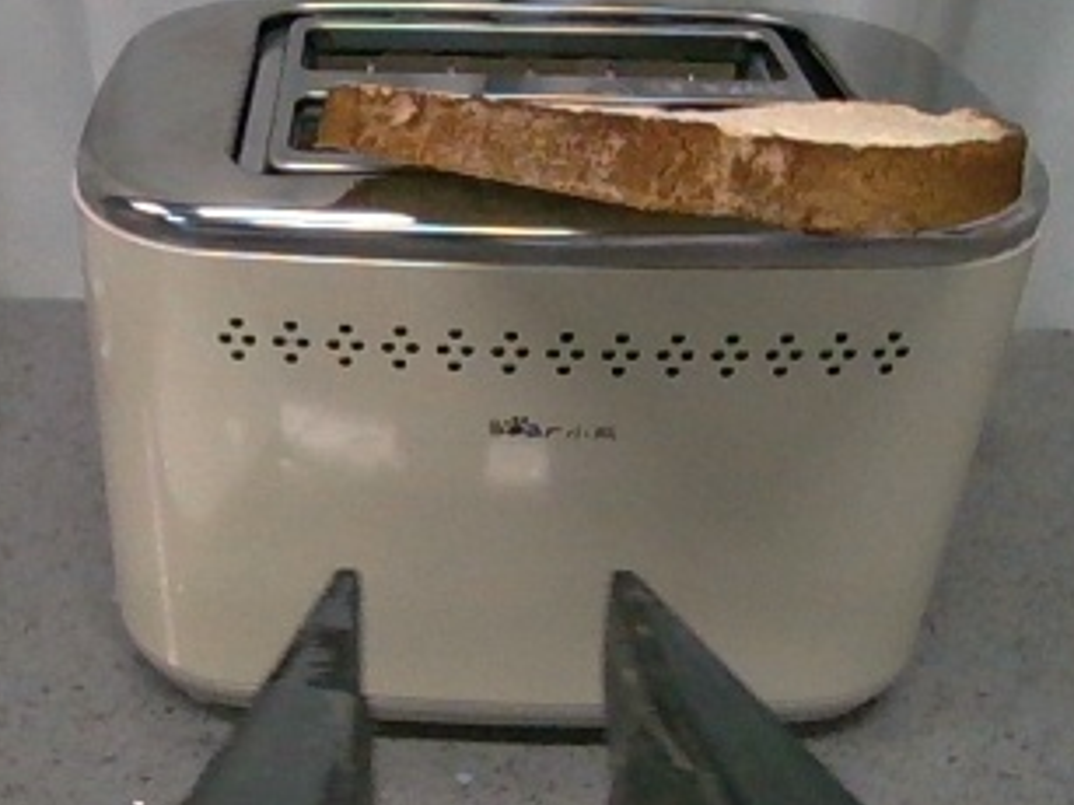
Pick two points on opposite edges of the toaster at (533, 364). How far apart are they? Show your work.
True size ≈ 23.1 cm
Edge pixels: (96, 364), (998, 364)
Size in the image = 998 − 96 = 902 px
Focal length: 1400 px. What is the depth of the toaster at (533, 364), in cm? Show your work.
Depth = focal length × true size / size in the image = 1400 × 23.1 / 902 = 35.9 cm
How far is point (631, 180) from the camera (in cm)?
27.3
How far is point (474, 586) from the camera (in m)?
0.379
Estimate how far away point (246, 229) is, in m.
0.329
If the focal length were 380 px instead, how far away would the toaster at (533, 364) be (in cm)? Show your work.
Depth = focal length × true size / size in the image = 380 × 23.1 / 902 = 9.7 cm
